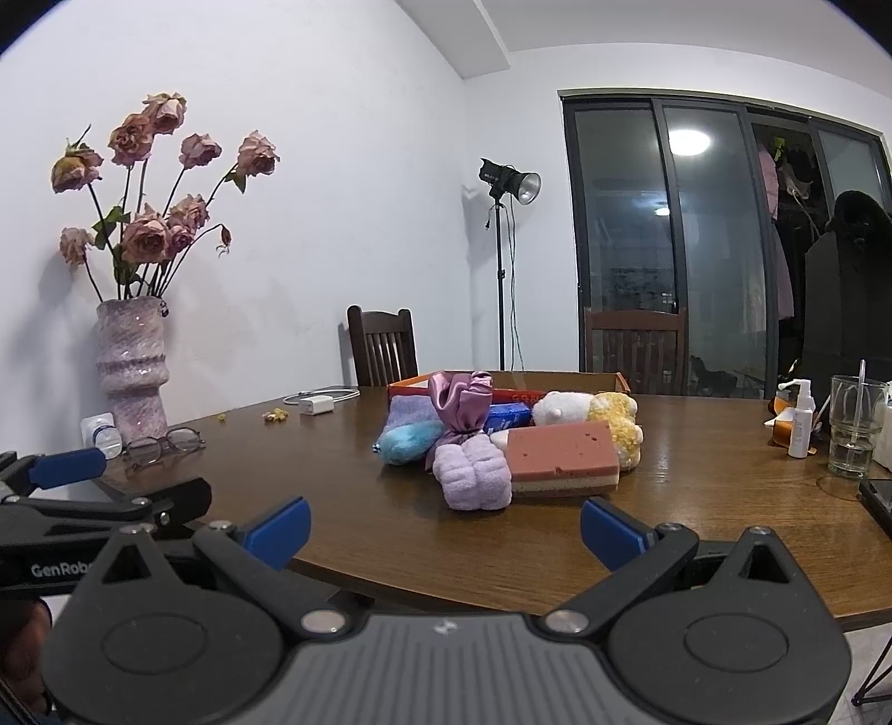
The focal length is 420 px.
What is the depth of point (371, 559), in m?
0.265
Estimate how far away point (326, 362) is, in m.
1.191
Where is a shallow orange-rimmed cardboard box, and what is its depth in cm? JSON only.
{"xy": [571, 381], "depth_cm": 71.3}
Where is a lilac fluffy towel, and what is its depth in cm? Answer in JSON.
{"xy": [472, 472], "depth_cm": 32.6}
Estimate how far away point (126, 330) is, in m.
0.499
